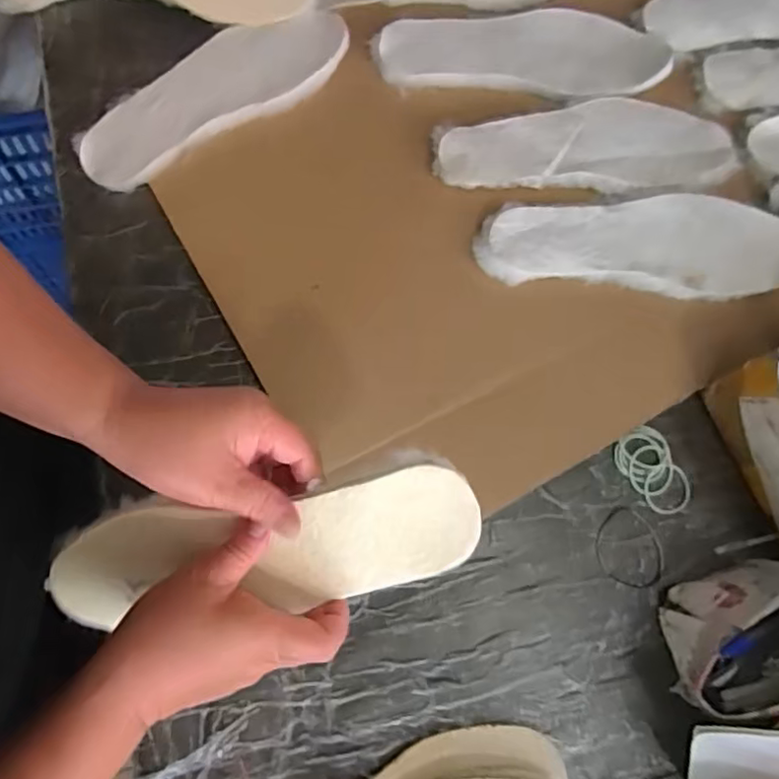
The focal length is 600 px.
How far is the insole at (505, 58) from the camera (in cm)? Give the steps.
Endpoints: (372, 51), (671, 51)
Physical span ≈ 29.8 cm
Span in pixels = 671 - 372 = 299 px
Distance from the camera = focal length × physical span / span in pixels = 600 × 29.8 / 299 = 59.8 cm
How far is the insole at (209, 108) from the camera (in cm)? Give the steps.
Endpoints: (79, 162), (345, 22)
Physical span ≈ 29.0 cm
Span in pixels = √((345 - 79)² + (162 - 22)²) = 301 px
Distance from the camera = focal length × physical span / span in pixels = 600 × 29.0 / 301 = 57.8 cm
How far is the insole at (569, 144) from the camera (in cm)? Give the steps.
Endpoints: (432, 144), (734, 144)
Physical span ≈ 28.8 cm
Span in pixels = 734 - 432 = 302 px
Distance from the camera = focal length × physical span / span in pixels = 600 × 28.8 / 302 = 57.2 cm
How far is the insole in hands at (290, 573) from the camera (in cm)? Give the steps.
Endpoints: (46, 581), (481, 521)
Physical span ≈ 26.8 cm
Span in pixels = √((481 - 46)² + (581 - 521)²) = 439 px
Distance from the camera = focal length × physical span / span in pixels = 600 × 26.8 / 439 = 36.6 cm
